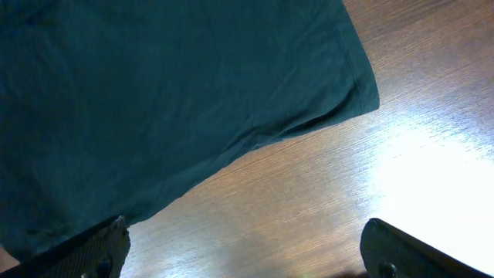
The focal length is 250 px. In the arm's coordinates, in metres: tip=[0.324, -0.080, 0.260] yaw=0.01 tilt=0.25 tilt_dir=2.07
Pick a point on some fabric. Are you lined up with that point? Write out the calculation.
Fabric: at (153, 87)
Spot straight below the gripper: (268, 123)
Error right in the picture ≈ -0.169 m
Error up in the picture ≈ 0.049 m
Picture right, in the arm's axes = (cos(yaw), sin(yaw)) = (cos(0.01), sin(0.01)) = (1.000, 0.010)
Picture up, in the arm's axes = (-sin(yaw), cos(yaw)) = (-0.010, 1.000)
Move = error right × picture right + error up × picture up = -0.169 × (1.000, 0.010) + 0.049 × (-0.010, 1.000) = (-0.169, 0.047) m
Target = tip + move = (0.324, -0.080) + (-0.169, 0.047) = (0.155, -0.033) m
Length of the move = √((-0.169)² + 0.047²) = 0.175 m
Lined up (within 0.02 m)? 0.175 ≥ 0.02, so no
